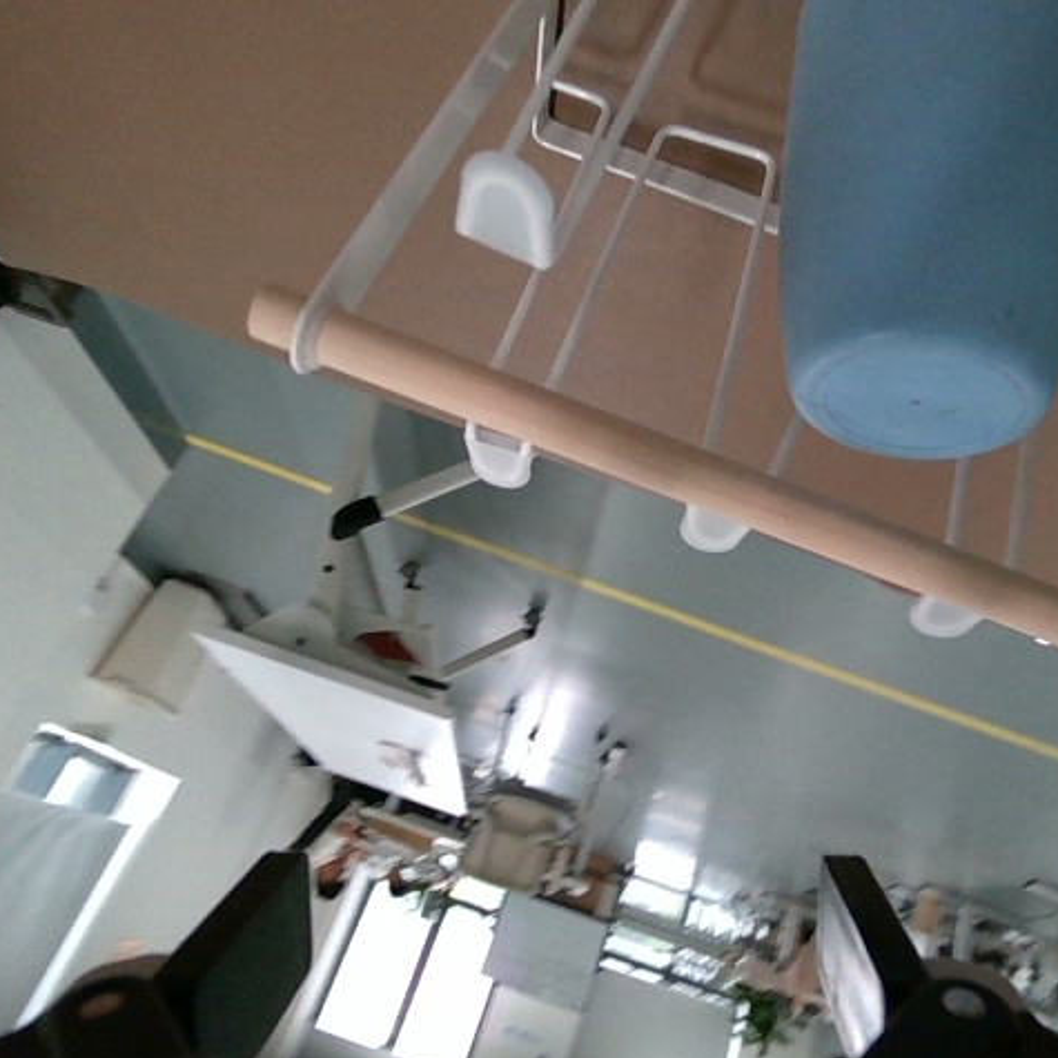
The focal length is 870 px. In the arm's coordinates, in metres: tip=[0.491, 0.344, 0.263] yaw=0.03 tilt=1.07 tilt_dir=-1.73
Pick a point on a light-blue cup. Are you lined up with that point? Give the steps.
Light-blue cup: pixel (956, 123)
Spot straight below the gripper: (702, 473)
Gap right in the picture ≈ 0.031 m
Gap up in the picture ≈ 0.062 m
Picture right, in the arm's axes = (cos(yaw), sin(yaw)) = (cos(0.03), sin(0.03)) = (1.000, 0.030)
Picture up, in the arm's axes = (-sin(yaw), cos(yaw)) = (-0.030, 1.000)
Move = gap right × picture right + gap up × picture up = 0.031 × (1.000, 0.030) + 0.062 × (-0.030, 1.000) = (0.029, 0.063) m
Target = tip + move = (0.491, 0.344) + (0.029, 0.063) = (0.520, 0.407) m
Distance to move = √(0.029² + 0.063²) = 0.069 m
Lined up (within 0.02 m)? 0.069 ≥ 0.02, so no
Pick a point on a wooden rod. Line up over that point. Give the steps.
Wooden rod: pixel (366, 355)
Spot straight below the gripper: (702, 473)
Gap right in the picture ≈ -0.082 m
Gap up in the picture ≈ 0.012 m
Picture right, in the arm's axes = (cos(yaw), sin(yaw)) = (cos(0.03), sin(0.03)) = (1.000, 0.030)
Picture up, in the arm's axes = (-sin(yaw), cos(yaw)) = (-0.030, 1.000)
Move = gap right × picture right + gap up × picture up = -0.082 × (1.000, 0.030) + 0.012 × (-0.030, 1.000) = (-0.082, 0.010) m
Target = tip + move = (0.491, 0.344) + (-0.082, 0.010) = (0.409, 0.354) m
Distance to move = √((-0.082)² + 0.010²) = 0.083 m
Lined up before the move (within 0.02 m)? 0.083 ≥ 0.02, so no
